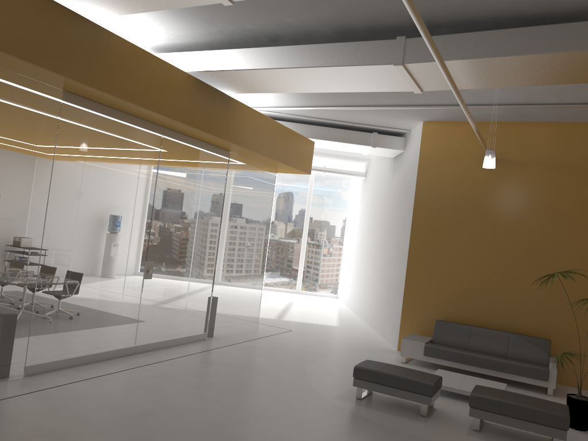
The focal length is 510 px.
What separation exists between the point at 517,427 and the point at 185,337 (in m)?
5.01

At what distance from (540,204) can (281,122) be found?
5372 millimetres

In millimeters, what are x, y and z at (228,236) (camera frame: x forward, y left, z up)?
(9084, 1173, -292)

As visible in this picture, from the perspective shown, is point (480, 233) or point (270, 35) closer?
point (270, 35)

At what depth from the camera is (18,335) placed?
5.62m

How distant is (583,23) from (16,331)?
21.9ft

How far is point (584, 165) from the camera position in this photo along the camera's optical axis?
343 inches

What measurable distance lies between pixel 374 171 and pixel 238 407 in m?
9.78

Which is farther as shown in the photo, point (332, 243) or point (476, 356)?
point (332, 243)

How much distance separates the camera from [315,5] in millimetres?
5642

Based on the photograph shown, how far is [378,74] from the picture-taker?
6196 millimetres

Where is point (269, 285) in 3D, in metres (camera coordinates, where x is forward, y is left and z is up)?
(17.81, 0.85, -2.26)

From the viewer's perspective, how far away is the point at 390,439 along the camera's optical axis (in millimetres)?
5179

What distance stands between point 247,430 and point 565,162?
23.5ft

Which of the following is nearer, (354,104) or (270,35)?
(270,35)

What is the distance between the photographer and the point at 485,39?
5.36 metres

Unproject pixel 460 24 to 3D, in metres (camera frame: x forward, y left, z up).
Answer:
(5.69, -1.86, 2.18)

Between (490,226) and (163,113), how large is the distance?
20.0 feet

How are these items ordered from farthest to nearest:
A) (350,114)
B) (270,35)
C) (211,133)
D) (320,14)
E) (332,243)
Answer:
(332,243), (350,114), (211,133), (270,35), (320,14)

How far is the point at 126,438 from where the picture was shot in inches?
175

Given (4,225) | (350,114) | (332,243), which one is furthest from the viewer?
(332,243)

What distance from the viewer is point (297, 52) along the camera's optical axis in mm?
6369

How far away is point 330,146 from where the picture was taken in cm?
1164
